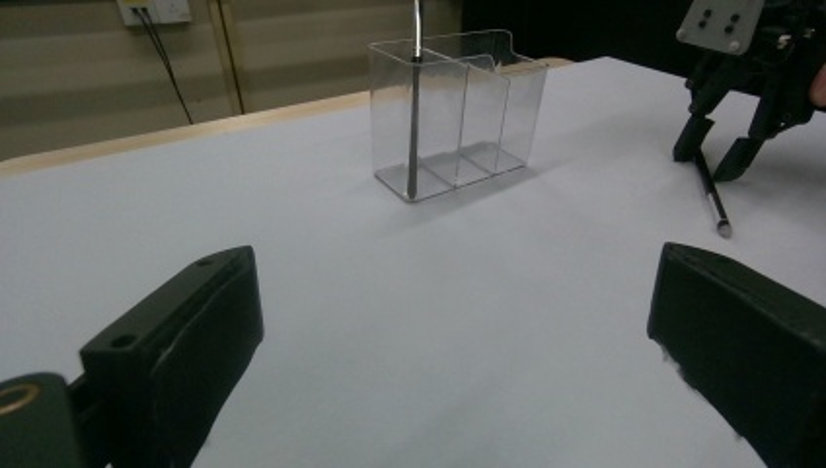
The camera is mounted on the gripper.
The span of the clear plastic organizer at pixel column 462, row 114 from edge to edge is 13.0 cm.
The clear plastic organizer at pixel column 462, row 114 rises 9.9 cm from the tabletop.
